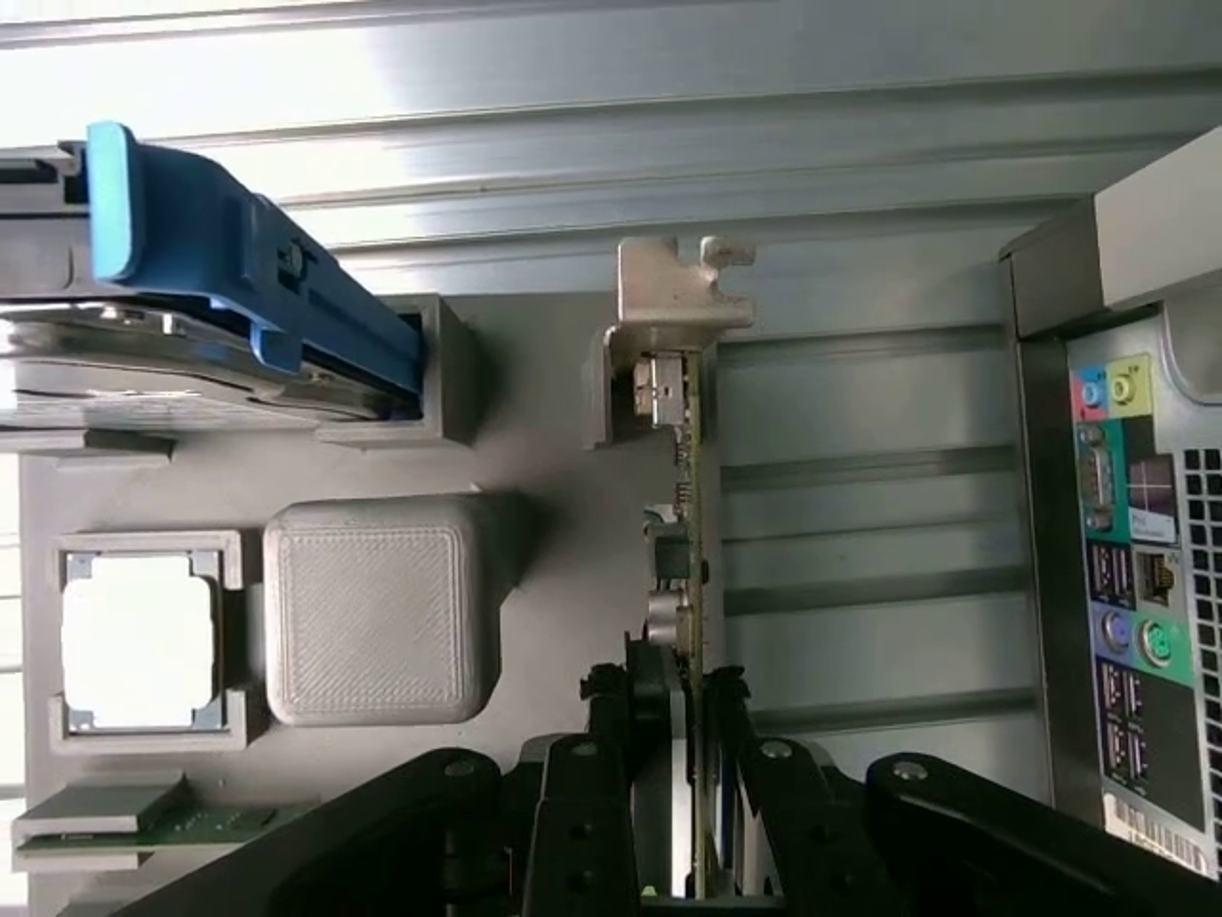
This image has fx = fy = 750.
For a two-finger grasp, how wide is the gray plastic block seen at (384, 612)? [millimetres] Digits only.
29

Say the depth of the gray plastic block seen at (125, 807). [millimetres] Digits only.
212

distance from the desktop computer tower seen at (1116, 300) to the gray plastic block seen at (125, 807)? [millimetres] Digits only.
299

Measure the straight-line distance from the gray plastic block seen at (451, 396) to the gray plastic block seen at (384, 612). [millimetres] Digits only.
121

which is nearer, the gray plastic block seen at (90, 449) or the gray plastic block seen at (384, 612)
gray plastic block seen at (384, 612)

